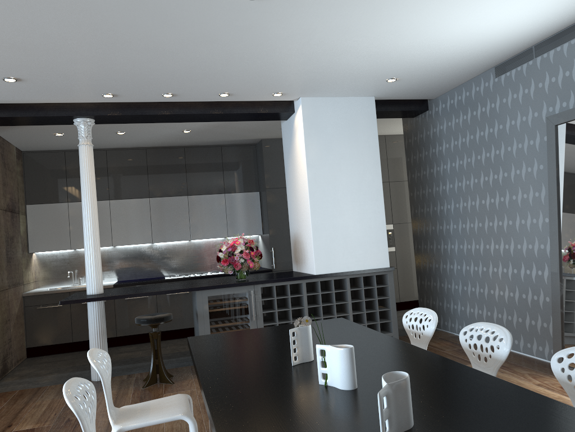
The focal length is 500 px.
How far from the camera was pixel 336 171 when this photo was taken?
5843mm

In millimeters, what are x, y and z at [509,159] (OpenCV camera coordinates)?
(2271, -579, 5105)

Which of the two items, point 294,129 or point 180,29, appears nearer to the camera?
point 180,29

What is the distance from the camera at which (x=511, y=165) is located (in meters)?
5.07

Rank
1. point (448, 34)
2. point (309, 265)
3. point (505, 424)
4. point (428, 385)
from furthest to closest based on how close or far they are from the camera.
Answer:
1. point (309, 265)
2. point (448, 34)
3. point (428, 385)
4. point (505, 424)

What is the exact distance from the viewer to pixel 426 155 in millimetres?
6644

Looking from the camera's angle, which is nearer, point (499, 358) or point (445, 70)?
point (499, 358)

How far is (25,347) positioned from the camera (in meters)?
6.94

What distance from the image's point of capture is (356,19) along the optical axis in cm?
378

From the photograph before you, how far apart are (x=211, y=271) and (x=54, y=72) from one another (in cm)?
466

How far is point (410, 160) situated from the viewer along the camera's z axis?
279 inches

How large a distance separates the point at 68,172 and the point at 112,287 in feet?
6.27

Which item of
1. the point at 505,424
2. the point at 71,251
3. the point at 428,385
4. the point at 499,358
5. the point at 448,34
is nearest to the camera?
the point at 505,424

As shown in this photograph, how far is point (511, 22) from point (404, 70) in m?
1.22

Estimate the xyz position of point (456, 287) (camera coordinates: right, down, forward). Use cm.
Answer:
(210, 89, 617)

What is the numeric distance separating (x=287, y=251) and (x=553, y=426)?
6446mm

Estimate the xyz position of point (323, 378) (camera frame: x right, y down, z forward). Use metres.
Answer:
(0.17, 0.75, 2.30)

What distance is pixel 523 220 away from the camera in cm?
497

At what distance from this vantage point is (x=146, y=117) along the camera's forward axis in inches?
226

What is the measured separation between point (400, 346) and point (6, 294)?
542 cm

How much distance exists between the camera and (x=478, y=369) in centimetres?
272

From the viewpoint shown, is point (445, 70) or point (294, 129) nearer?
point (445, 70)

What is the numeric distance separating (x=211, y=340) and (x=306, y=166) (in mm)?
2829
